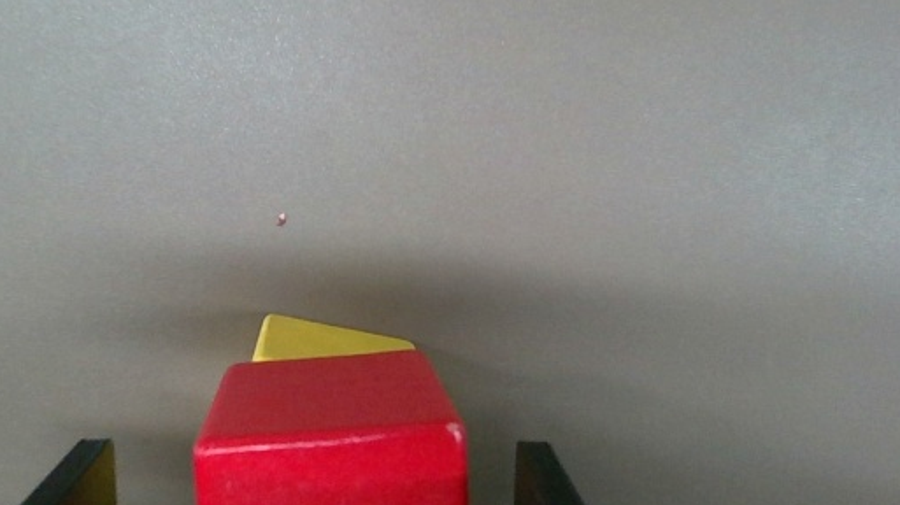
up-down alignment to the red block located at <332, 456>, tool frame (m): up: 0.017
estimated depth of the red block located at <332, 456> (m): 0.128
the red block located at <332, 456> offset from gripper (L/R) (m): right: 0.005
